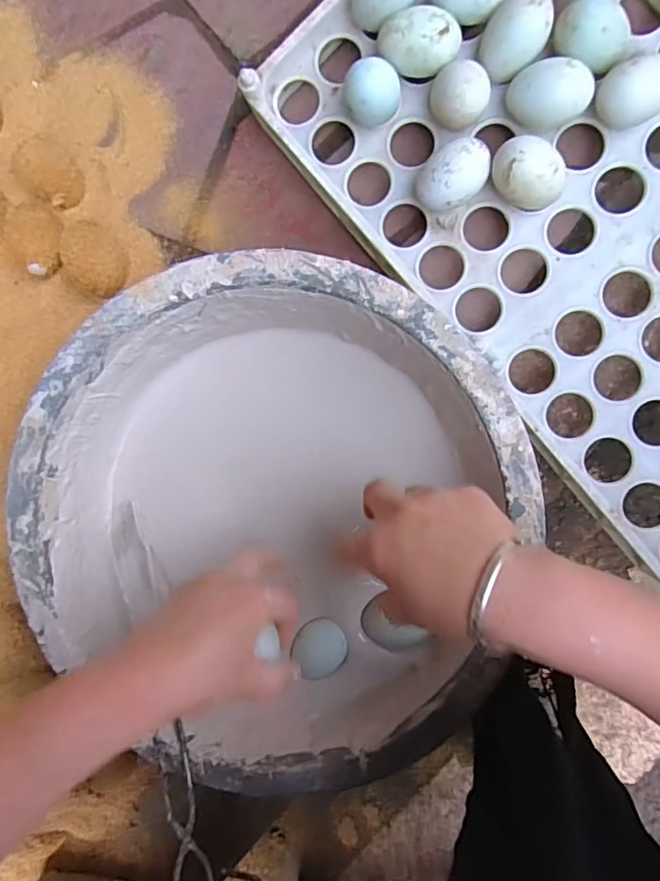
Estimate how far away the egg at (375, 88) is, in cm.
40.8
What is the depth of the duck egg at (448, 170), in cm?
40.4
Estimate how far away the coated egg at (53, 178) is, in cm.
47.4
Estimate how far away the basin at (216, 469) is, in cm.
41.3
